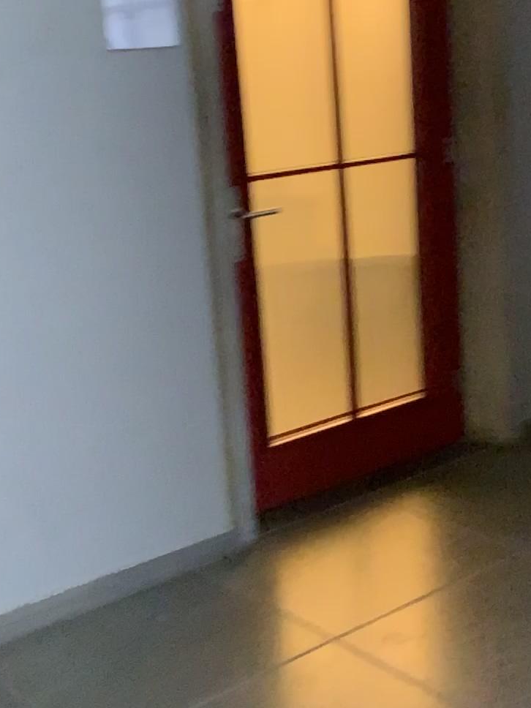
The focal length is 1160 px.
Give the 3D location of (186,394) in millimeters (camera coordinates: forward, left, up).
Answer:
(3390, 227, -117)

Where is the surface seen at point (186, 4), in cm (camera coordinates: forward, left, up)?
(318, 22, 96)

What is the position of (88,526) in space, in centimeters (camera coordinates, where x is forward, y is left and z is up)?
(326, 49, -48)

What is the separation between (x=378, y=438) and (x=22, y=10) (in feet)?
6.46

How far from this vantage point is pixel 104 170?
3.12 m

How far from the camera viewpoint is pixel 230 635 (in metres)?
3.04

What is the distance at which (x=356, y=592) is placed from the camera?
10.6 ft

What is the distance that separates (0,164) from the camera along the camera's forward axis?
2.94 metres

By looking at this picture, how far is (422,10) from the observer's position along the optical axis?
3.99 m

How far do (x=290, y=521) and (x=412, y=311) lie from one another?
928 millimetres

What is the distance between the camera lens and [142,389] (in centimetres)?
330

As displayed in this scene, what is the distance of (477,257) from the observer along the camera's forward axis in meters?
4.13

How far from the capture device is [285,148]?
3.69m

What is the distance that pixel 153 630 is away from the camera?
3.10 m
